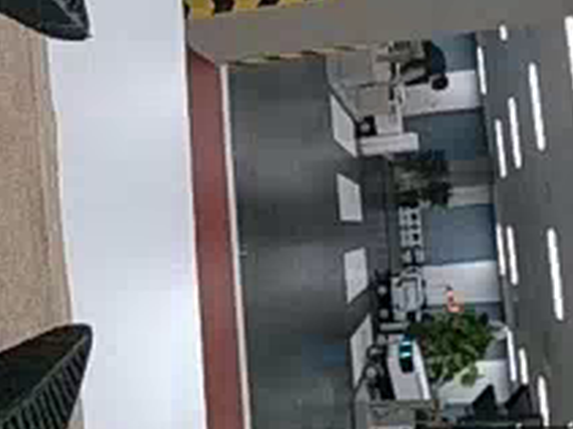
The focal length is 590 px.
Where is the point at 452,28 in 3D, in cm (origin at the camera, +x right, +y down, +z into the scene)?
(77.9, -87.3, 267.2)

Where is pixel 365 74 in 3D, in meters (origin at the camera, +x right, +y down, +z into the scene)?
(0.981, -1.729, 7.141)

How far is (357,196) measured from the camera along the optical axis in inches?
318.51

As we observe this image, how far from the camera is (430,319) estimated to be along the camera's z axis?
8937 millimetres

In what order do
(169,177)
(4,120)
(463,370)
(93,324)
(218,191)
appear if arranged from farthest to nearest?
(463,370) → (218,191) → (169,177) → (93,324) → (4,120)

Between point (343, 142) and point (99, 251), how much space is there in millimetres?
7037

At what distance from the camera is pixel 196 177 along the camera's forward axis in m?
2.820

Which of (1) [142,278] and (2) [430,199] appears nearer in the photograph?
(1) [142,278]

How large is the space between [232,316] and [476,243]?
6633mm

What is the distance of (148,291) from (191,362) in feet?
0.348

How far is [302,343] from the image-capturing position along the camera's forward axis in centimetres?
455.1

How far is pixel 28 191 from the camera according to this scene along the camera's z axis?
0.354 meters

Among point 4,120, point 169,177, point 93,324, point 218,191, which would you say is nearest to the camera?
point 4,120

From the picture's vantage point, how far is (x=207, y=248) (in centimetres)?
289.6

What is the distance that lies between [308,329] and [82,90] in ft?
14.472

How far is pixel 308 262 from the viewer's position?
4.912m

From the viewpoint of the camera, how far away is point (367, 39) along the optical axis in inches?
109.31

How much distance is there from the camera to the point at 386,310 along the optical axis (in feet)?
29.637

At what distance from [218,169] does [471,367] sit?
264.72 inches

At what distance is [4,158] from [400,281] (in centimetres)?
906.0

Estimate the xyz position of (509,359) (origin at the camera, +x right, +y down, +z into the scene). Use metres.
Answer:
(3.426, 2.220, 8.969)

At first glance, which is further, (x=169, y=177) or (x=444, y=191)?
(x=444, y=191)
